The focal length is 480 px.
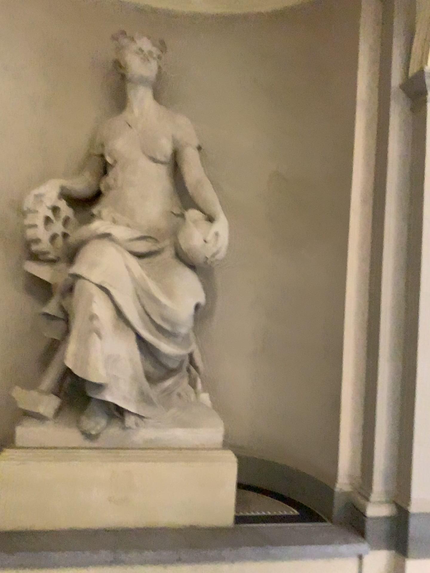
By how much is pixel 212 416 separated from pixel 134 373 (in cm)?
74

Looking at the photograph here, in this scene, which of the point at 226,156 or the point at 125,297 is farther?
the point at 226,156

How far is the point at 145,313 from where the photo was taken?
3189 mm

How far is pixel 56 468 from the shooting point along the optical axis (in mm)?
3080

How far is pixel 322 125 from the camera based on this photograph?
3.98 m

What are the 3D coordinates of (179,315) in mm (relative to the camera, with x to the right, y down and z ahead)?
(-246, 206, 3188)

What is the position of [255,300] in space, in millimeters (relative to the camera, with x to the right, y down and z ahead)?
(351, 134, 4238)

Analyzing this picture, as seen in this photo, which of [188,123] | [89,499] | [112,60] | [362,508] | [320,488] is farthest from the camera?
[112,60]

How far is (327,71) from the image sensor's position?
3.99m

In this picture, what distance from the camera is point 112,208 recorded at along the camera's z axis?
3.68 meters

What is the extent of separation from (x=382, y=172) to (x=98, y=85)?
2604 millimetres

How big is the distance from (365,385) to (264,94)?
8.83 feet

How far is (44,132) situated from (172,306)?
206 cm

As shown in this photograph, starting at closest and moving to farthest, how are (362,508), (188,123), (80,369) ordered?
(80,369) < (362,508) < (188,123)

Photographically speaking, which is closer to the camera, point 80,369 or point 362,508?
point 80,369

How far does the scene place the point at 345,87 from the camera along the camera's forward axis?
12.7ft

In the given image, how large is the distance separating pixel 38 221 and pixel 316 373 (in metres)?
2.43

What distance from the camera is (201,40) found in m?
4.50

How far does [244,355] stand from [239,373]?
6.5 inches

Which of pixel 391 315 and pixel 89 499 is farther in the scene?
pixel 391 315

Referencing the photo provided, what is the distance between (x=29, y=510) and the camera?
3035mm

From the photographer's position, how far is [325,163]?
12.9 feet

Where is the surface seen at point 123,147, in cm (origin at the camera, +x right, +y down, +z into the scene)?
(-72, -107, 371)
